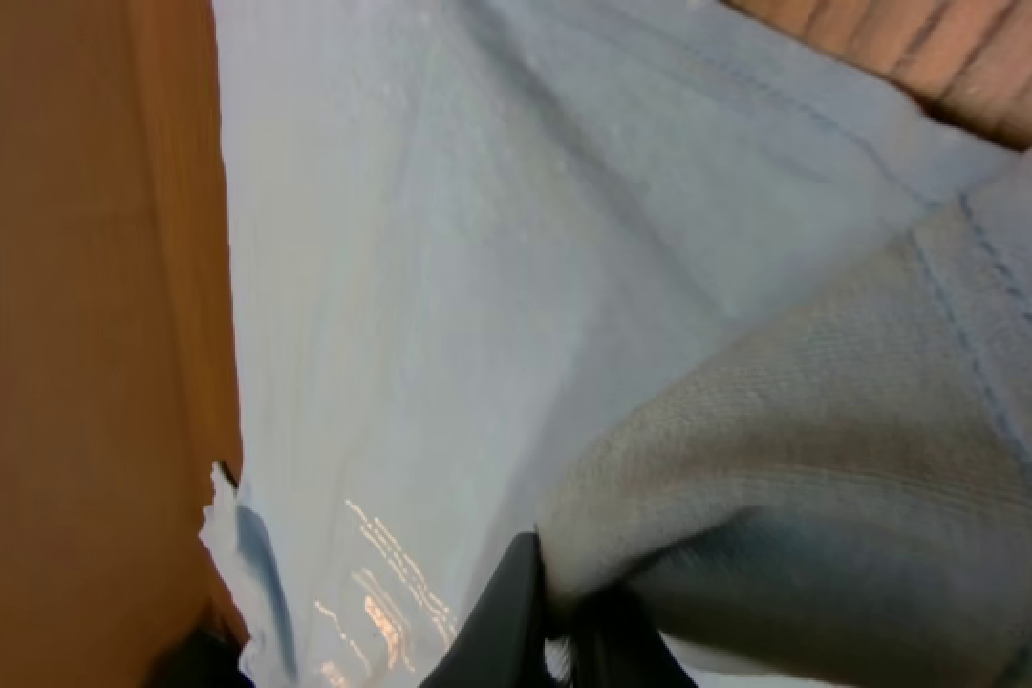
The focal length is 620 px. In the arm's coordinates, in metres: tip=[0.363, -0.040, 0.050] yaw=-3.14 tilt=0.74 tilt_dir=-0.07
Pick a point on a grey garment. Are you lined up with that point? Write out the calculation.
Grey garment: at (914, 388)
Spot straight below the gripper: (746, 426)
Offset right in the picture: about 0.032 m
Offset up in the picture: about 0.023 m
Picture right, in the arm's axes = (cos(yaw), sin(yaw)) = (cos(-3.14), sin(-3.14)) = (-1.000, -0.002)
Picture up, in the arm's axes = (-sin(yaw), cos(yaw)) = (0.002, -1.000)
Move = offset right * picture right + offset up * picture up = 0.032 * (-1.000, -0.002) + 0.023 * (0.002, -1.000) = (-0.032, -0.023) m
Goal = tip + move = (0.363, -0.040) + (-0.032, -0.023) = (0.331, -0.063) m
Length of the move = sqrt((-0.032)^2 + (-0.023)^2) = 0.039 m
Lined up (within 0.02 m)? 0.039 >= 0.02, so no
